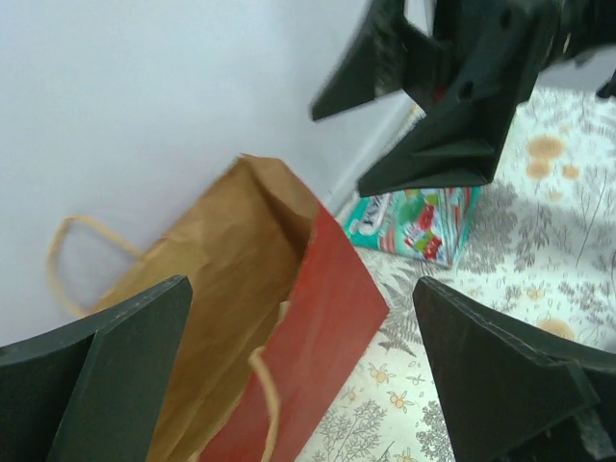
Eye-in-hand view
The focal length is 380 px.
In this wrist-cam shot, is the green packet on the left or the right side of the fingers?
right
In this wrist-cam shot, is the brown paper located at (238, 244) on the left or the right side of the fingers?
left
Would the gripper still be short of the brown paper after advancing 10 centimetres in the direction it points? Return a boolean.
true
From the camera, how far is the green packet (cm)? Leave out the unit.
52.3
